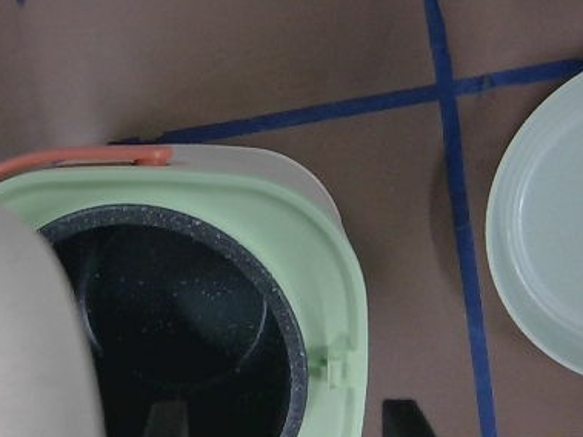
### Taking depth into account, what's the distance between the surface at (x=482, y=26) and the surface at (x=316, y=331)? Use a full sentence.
In the real scene, the surface at (x=482, y=26) and the surface at (x=316, y=331) are separated by 23.7 cm, point to point.

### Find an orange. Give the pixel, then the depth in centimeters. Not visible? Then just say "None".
None

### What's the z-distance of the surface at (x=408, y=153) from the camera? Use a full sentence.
From where the picture was taken, the surface at (x=408, y=153) is about 44.1 cm away.

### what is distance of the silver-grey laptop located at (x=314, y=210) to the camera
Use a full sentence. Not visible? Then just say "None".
None

